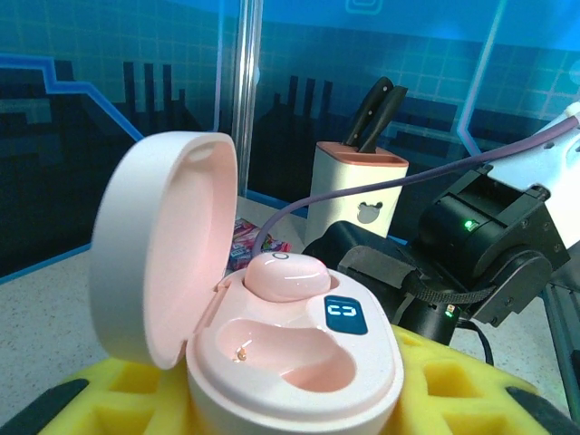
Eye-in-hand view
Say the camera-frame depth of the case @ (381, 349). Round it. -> Approximately 6cm.
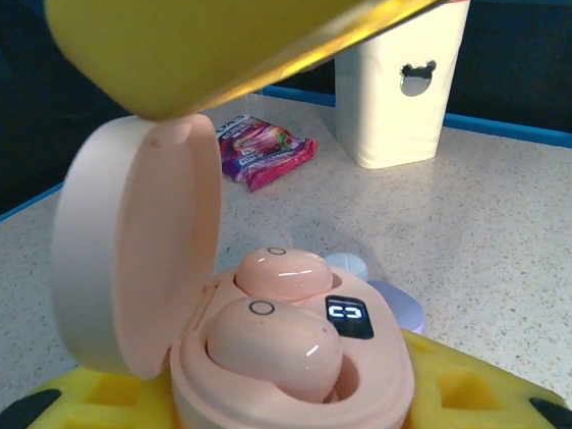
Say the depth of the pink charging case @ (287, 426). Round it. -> Approximately 5cm.
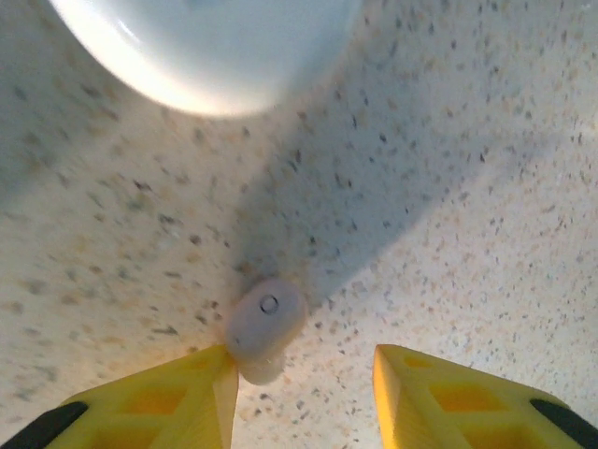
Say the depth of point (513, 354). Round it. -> Approximately 17cm.
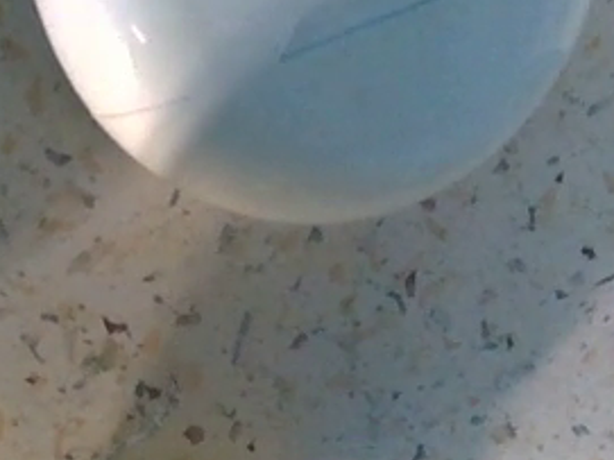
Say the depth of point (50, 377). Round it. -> Approximately 9cm.
